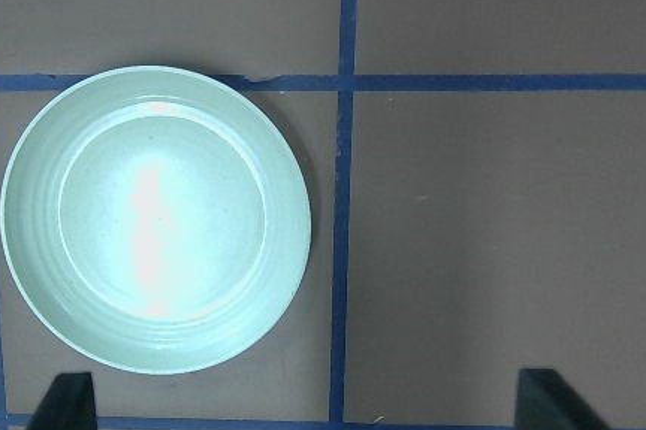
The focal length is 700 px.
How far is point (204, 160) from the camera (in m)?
0.446
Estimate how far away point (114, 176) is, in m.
0.450
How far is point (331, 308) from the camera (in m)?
0.466
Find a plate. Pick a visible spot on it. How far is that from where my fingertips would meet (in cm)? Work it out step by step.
Where the fingertips would meet: pixel (304, 385), depth ≈ 15.9 cm
Plate: pixel (157, 221), depth ≈ 45.5 cm
Forward = object depth − fingertip depth = 45.5 − 15.9 = 29.6 cm
Right of the fingertips ≈ -7.4 cm
Down from the fingertips ≈ -3.5 cm
Total distance = √(forward² + right² + down²) = √(29.6² + (-7.4)² + (-3.5)²) = 30.7 cm
